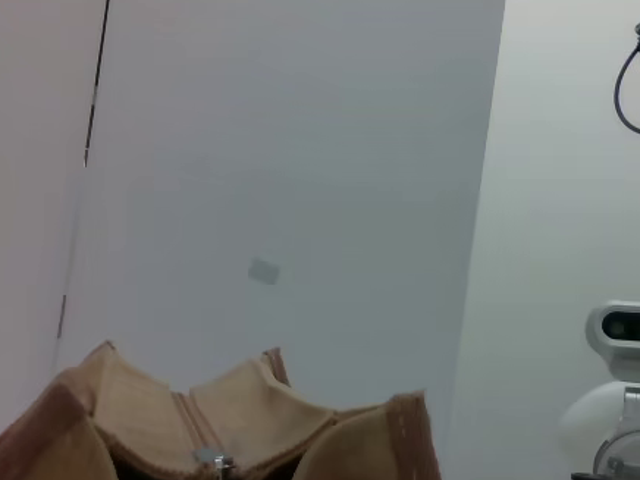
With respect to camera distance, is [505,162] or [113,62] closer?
[113,62]

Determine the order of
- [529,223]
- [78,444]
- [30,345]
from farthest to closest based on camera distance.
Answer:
[529,223], [30,345], [78,444]

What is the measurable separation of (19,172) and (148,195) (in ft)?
0.436

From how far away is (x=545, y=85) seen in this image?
1.663m

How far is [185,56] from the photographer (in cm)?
89.6

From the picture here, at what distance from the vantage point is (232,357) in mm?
851

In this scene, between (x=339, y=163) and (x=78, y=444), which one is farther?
(x=339, y=163)

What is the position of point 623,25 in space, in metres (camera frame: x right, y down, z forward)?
(0.555, -0.392, 1.654)

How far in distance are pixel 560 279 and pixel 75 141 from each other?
1.035 meters

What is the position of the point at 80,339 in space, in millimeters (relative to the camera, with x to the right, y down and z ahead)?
(-234, 98, 876)

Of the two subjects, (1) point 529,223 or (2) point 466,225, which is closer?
(2) point 466,225

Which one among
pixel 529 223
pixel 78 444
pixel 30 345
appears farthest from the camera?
pixel 529 223

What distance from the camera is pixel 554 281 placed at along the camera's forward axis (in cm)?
164.4

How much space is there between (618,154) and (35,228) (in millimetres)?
1158

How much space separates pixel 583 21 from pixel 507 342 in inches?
23.98

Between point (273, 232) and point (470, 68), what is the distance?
0.243 m

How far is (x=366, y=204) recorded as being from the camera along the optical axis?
2.785ft

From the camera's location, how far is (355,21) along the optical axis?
87.2 centimetres

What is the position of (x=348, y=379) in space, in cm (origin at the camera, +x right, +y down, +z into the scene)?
(2.7, 13.1, 83.2)

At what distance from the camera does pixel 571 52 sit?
1.661 meters

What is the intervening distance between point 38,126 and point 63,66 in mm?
70

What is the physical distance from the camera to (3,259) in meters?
0.781

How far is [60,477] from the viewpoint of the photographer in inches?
9.79
